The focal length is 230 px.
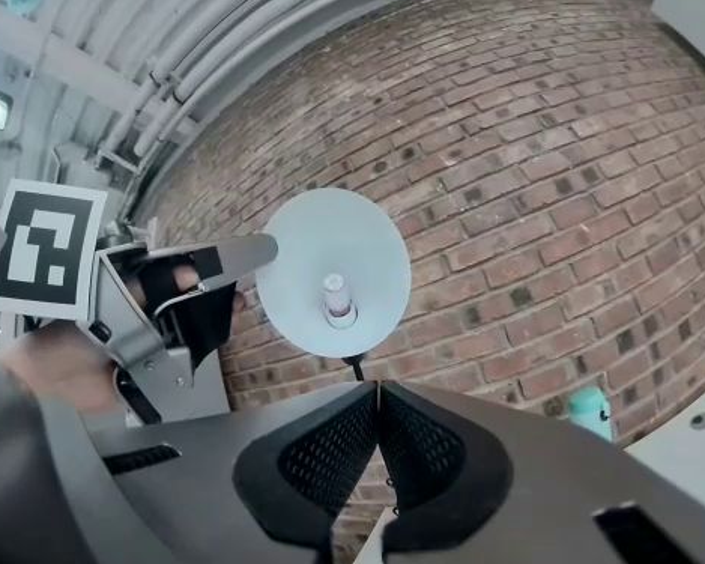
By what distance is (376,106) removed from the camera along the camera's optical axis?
0.560 m

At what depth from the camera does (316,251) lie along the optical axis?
205 millimetres

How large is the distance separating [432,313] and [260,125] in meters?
0.959

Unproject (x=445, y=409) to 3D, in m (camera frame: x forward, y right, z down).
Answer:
(0.077, 0.034, 0.050)

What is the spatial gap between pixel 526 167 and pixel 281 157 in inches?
28.58

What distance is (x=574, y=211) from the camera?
320 millimetres

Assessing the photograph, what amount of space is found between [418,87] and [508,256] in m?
0.547

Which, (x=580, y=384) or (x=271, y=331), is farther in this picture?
(x=271, y=331)

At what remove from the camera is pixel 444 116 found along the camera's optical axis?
18.33 inches

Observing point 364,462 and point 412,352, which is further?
point 412,352

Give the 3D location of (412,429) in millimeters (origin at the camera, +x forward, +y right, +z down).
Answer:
(82, 22, 60)

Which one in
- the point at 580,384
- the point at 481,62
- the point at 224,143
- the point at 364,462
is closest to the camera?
the point at 364,462

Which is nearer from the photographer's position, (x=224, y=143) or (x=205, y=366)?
(x=205, y=366)

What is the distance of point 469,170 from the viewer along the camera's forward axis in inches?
16.92

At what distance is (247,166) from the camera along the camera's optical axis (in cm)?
78.4

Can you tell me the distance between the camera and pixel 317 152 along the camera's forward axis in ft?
2.069

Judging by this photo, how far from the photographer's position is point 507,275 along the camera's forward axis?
381 mm

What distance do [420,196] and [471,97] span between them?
1.092 feet

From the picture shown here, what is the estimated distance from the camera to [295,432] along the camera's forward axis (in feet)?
0.222

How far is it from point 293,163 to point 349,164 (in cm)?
21.2

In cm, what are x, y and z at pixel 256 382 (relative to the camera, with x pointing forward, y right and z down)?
(63.9, -28.8, 29.7)

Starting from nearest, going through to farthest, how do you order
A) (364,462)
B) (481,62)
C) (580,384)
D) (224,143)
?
(364,462) < (580,384) < (481,62) < (224,143)

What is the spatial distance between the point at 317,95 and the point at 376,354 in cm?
87.1
